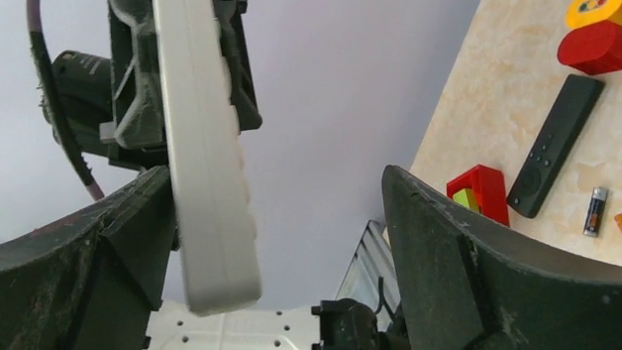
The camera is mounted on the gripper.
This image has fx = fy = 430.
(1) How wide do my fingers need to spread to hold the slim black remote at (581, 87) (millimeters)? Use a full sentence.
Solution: From the image, the width of the slim black remote at (581, 87) is estimated at 34 millimeters.
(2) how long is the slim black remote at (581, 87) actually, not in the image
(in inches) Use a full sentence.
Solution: Judging from the image, the slim black remote at (581, 87) is about 5.9 inches long.
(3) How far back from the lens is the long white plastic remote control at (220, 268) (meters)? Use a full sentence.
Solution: The long white plastic remote control at (220, 268) has a depth from the camera of 0.107 meters.
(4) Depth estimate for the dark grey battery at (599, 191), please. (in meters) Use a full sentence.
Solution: The estimated depth of the dark grey battery at (599, 191) from the camera is 0.366 meters.
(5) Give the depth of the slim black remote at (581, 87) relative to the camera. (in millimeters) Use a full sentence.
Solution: In this image, the depth of the slim black remote at (581, 87) is roughly 412 millimeters.
